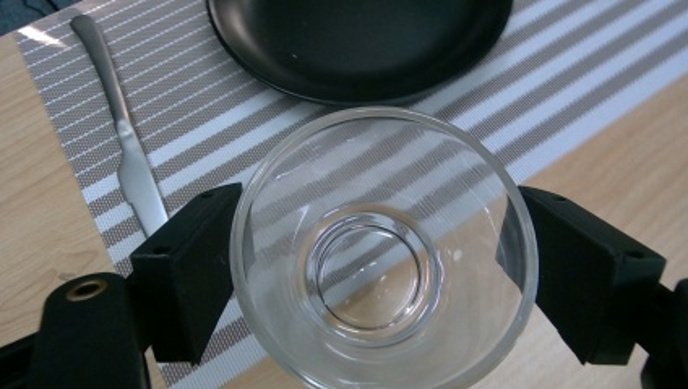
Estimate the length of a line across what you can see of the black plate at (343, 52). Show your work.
Physical size: about 16.4 cm
Edges: (229, 52), (485, 52)
Apparent size = 485 - 229 = 256 px
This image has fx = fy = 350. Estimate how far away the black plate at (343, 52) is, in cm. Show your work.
Depth = focal length * physical size / apparent size = 350 * 16.4 / 256 = 22.4 cm
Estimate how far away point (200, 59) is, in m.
0.254
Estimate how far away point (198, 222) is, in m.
0.078
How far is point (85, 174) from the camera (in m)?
0.229
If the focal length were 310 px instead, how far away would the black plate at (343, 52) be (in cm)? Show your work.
Depth = focal length * physical size / apparent size = 310 * 16.4 / 256 = 19.9 cm
